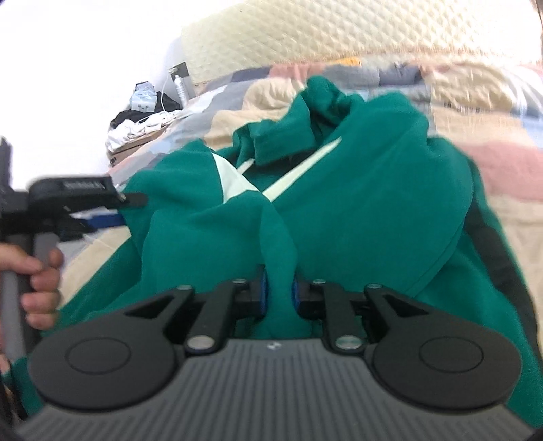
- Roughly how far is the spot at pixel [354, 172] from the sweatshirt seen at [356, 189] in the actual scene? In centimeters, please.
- 2.8 centimetres
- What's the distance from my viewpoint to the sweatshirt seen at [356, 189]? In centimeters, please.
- 23.0 centimetres
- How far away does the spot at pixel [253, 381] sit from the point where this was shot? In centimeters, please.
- 4.3 centimetres
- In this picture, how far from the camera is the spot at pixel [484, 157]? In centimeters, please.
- 29.4 centimetres
